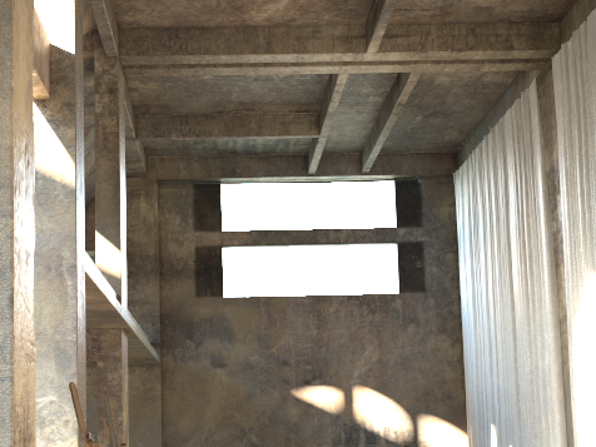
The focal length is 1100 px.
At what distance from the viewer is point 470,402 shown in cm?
2755

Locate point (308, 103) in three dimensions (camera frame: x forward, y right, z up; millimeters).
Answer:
(25200, 232, 2690)

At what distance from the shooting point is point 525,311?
22.4 metres

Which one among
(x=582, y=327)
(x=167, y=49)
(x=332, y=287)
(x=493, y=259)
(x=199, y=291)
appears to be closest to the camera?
(x=582, y=327)

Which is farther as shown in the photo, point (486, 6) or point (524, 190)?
point (524, 190)

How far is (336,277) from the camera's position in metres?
57.6

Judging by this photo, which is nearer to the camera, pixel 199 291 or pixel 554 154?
pixel 554 154

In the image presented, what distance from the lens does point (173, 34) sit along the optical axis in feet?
66.9

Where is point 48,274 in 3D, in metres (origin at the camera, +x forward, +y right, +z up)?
(12.10, -2.77, -0.57)

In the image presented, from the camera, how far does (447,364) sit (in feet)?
95.4

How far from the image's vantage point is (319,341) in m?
29.0

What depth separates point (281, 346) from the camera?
2886 cm

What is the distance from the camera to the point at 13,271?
207 inches

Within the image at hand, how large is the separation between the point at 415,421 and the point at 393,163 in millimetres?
6870

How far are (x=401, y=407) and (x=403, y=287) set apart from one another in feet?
10.5

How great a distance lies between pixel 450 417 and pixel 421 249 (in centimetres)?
452

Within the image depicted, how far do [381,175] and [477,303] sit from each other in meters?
4.85

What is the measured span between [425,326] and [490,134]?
6.08m

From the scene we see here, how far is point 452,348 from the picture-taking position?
95.7 feet

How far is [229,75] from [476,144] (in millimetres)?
7394

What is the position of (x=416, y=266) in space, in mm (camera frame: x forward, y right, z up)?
(29544, 3155, -1157)

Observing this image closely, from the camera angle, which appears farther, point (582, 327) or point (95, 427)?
point (95, 427)

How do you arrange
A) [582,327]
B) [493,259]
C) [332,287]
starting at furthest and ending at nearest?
[332,287] > [493,259] > [582,327]
